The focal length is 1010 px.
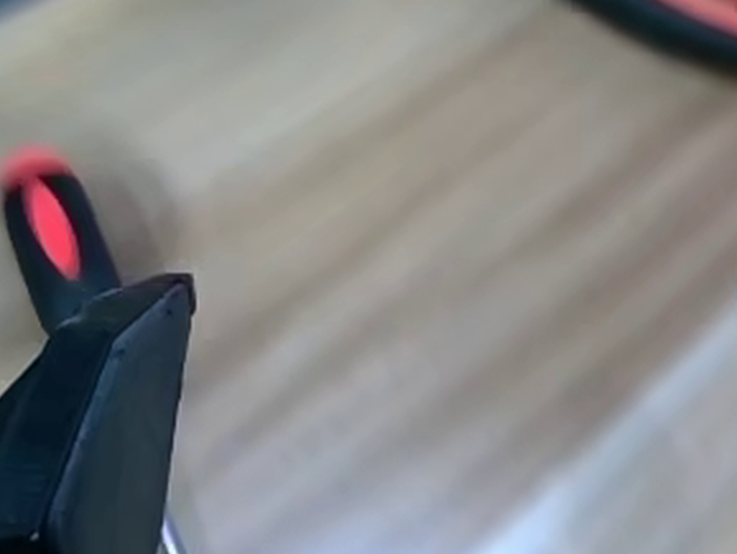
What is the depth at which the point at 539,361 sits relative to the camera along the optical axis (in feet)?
0.868

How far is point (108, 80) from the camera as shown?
31.8 centimetres

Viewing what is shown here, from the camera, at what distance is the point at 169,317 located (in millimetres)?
121

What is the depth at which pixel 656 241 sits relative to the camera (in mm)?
286

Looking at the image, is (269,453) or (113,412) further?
(269,453)

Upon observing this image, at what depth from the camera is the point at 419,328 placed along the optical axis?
0.884 ft

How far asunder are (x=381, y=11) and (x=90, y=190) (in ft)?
0.378

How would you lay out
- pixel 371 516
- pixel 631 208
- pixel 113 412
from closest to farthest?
pixel 113 412
pixel 371 516
pixel 631 208

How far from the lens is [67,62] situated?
32.1 cm

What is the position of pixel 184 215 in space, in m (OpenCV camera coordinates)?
(-0.052, -0.018, 0.289)

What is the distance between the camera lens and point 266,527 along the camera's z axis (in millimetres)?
239

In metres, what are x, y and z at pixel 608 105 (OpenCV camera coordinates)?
(0.076, -0.055, 0.316)

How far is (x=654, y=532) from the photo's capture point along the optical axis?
0.783 ft

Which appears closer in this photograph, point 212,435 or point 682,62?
point 212,435

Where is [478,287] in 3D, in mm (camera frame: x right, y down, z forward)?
(30, 2, 277)

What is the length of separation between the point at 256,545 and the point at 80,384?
0.148m

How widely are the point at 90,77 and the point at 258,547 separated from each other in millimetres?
162

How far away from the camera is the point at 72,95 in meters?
0.314

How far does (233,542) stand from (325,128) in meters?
0.130

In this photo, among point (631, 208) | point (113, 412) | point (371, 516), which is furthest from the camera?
point (631, 208)

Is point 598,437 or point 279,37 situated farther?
point 279,37

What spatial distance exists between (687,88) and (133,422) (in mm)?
262

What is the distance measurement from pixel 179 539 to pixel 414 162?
12.9 centimetres
